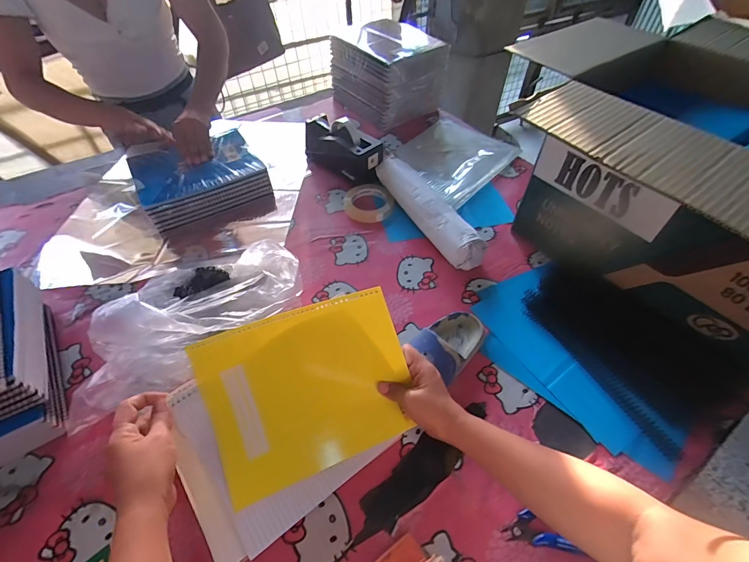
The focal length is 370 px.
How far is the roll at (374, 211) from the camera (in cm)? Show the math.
Opposite edges: (343, 203), (394, 203)
Actual span ≈ 10.9 cm
Span in the image = 394 − 343 = 51 px
Distance from the camera = focal length × actual span ÷ span in the image = 370 × 10.9 ÷ 51 = 79.1 cm
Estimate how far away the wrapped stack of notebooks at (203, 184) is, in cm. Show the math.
Opposite edges: (139, 203), (262, 162)
Actual span ≈ 29.1 cm
Span in the image = √((262 − 139)² + (203 − 162)²) = 130 px
Distance from the camera = focal length × actual span ÷ span in the image = 370 × 29.1 ÷ 130 = 82.8 cm
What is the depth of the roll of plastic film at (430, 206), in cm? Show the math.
Opposite edges: (383, 160), (479, 265)
Actual span ≈ 28.7 cm
Span in the image = √((479 − 383)² + (265 − 160)²) = 142 px
Distance from the camera = focal length × actual span ÷ span in the image = 370 × 28.7 ÷ 142 = 74.8 cm
